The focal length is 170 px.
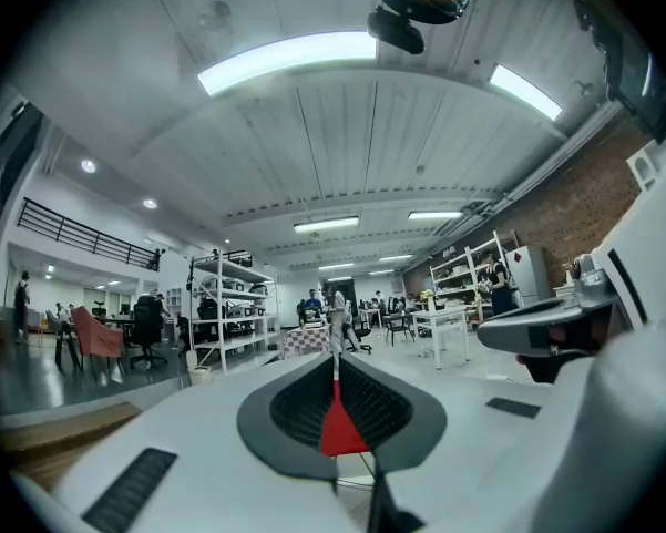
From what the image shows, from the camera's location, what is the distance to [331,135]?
5.760 feet

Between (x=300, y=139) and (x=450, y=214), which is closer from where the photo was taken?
(x=300, y=139)

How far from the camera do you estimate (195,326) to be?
2820 mm

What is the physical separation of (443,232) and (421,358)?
3.763m

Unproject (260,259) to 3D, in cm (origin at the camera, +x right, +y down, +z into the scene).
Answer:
(-206.8, -19.6, 460.1)

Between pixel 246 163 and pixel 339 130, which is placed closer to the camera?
pixel 339 130

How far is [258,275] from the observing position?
3326 millimetres

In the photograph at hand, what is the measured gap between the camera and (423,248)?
17.527ft

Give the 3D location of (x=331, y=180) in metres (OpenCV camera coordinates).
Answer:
(-0.022, -1.395, 2.527)

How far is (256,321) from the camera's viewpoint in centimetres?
395.3

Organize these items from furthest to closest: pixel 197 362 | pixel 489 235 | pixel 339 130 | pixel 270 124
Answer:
pixel 489 235 → pixel 197 362 → pixel 339 130 → pixel 270 124

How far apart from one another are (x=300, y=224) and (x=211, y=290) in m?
1.906

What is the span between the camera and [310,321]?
2.931m

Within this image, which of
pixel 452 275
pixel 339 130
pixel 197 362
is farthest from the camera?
pixel 452 275

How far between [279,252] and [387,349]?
396.1 centimetres

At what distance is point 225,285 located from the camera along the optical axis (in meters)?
2.513

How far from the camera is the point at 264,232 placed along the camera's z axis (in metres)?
3.884

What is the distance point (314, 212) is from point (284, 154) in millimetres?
1167

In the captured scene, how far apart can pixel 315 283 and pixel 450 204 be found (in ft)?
16.290

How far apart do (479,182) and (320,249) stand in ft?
14.088

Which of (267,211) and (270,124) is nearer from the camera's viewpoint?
(270,124)

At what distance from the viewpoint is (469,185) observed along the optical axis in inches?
105.48

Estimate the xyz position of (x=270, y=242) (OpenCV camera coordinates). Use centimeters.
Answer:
(-171.9, -68.0, 447.1)
